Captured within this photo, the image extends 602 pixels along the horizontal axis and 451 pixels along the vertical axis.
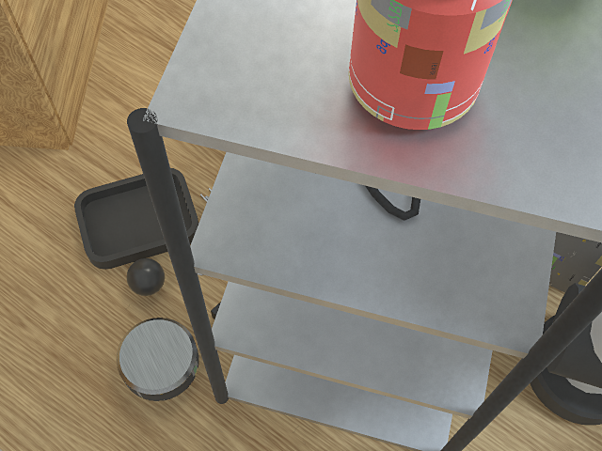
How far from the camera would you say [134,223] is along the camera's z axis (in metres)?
0.917

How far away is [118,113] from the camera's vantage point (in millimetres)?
995

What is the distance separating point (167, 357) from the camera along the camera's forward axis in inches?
31.79

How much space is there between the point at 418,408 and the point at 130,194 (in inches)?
16.74

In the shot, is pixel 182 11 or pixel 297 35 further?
pixel 182 11

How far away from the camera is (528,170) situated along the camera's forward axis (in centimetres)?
36.1

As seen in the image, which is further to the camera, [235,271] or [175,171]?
[175,171]

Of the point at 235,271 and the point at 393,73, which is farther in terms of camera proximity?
the point at 235,271

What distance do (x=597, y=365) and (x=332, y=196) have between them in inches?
13.77

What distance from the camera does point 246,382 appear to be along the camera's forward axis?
0.821 meters

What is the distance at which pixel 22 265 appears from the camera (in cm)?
89.2

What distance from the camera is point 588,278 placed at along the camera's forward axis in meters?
0.838

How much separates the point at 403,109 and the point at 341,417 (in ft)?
1.711

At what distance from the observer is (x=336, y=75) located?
1.266 ft

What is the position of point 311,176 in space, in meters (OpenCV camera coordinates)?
(0.008, -0.036, 0.553)

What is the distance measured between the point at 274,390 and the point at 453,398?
234 mm

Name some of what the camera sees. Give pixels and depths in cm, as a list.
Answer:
- tray (127, 221): 91.8 cm

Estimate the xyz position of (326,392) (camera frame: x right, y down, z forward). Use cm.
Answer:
(2.8, 17.9, 81.8)
